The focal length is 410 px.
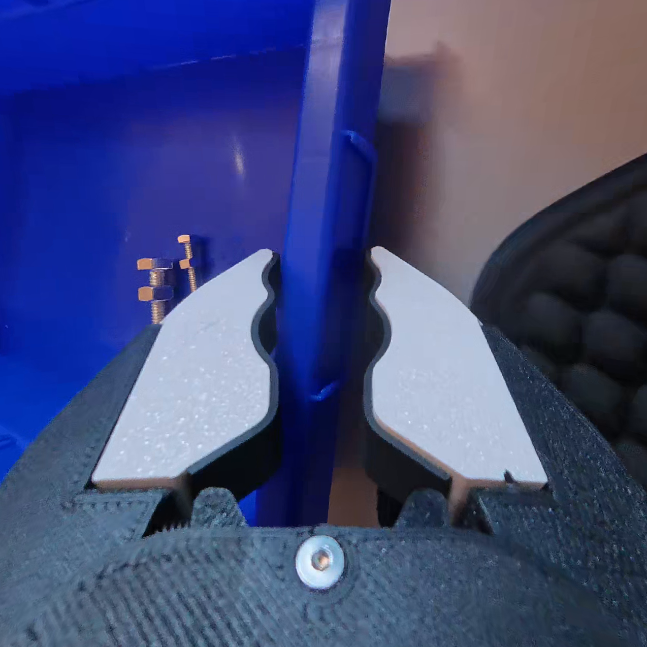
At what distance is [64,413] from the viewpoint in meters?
0.07

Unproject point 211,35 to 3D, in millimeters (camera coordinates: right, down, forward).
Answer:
(-49, -127, 167)

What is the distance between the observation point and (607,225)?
0.363 ft

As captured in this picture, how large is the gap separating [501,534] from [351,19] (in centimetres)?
12.2

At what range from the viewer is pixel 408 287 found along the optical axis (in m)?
0.11

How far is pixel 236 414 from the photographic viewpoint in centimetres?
7.5

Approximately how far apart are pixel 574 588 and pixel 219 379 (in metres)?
0.06

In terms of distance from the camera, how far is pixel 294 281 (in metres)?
0.12

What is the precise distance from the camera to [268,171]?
176mm

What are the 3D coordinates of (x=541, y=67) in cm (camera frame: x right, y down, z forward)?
(7.3, -8.6, 12.8)

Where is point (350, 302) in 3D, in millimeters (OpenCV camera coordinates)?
(9, -8, 134)

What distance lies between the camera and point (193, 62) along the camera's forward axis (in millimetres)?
190

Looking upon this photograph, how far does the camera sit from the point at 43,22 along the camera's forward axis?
0.580 feet

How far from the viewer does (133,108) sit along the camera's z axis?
0.692 ft

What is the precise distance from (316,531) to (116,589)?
0.078ft

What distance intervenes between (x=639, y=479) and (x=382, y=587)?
0.10 meters

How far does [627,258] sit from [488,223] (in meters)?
0.04
